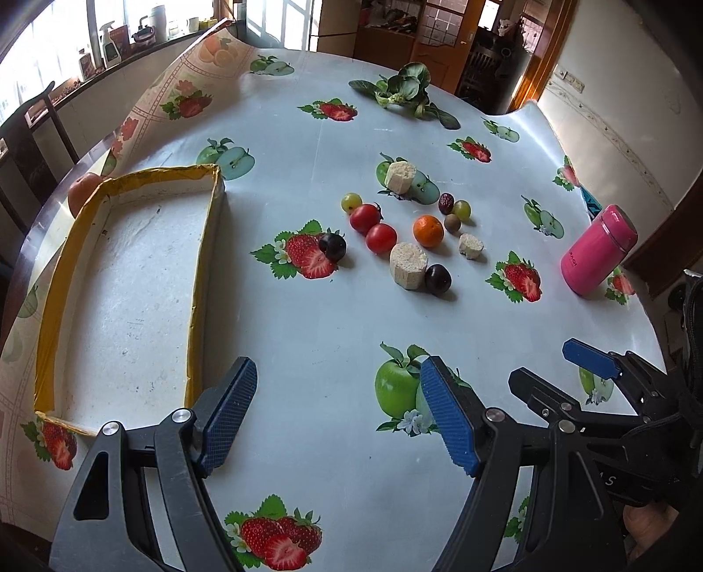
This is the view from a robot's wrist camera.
Tell me the distance from the viewpoint to the surface at (305,500). Tell me briefly.
I'd say 0.154 m.

Say which is nearer to the lens: the surface at (222,190) or the surface at (301,476). Tell me briefly.
The surface at (301,476) is nearer the lens.

Estimate depth: the surface at (248,396). Tell me briefly.
Around 0.104 m.

If I'm looking through this camera, how far away is the surface at (308,394)? Tell me briefly.
That's 0.200 m.

is the camera less than 0.6 m away from the surface at (298,233)
Write 1 for yes and 0 for no.
1

Estimate the distance from the camera to the surface at (372,336). Tell me briefly.
Roughly 0.230 m.

What's the as-the-crow-flies distance from the surface at (305,500) to the surface at (372,336)? Tell me briefly.
Close to 0.147 m.

distance the surface at (298,233) and the surface at (222,190)
Tell me briefly.
About 0.108 m, straight-line.

